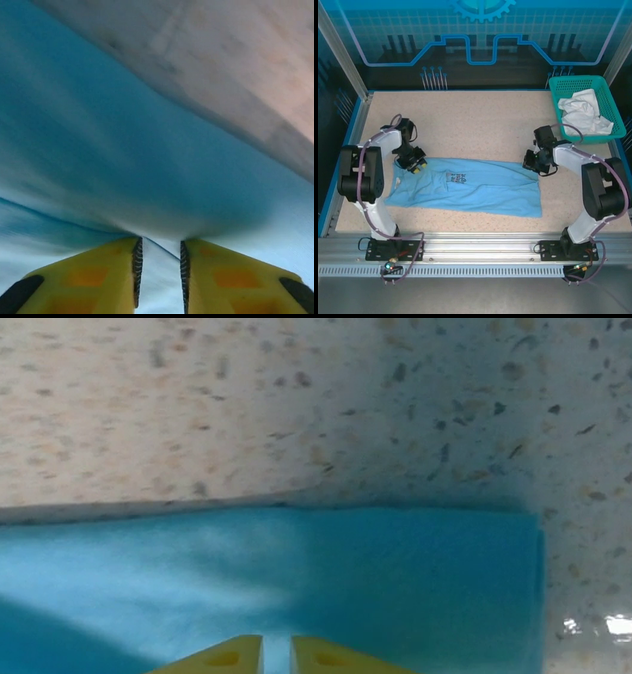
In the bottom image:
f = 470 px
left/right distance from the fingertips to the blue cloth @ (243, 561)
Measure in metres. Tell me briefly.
Best guess: 0.007 m left.
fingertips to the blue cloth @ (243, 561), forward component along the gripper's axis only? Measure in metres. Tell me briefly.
Estimated 0.017 m.
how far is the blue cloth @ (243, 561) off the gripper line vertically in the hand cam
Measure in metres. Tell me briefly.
A correction of 0.011 m up.
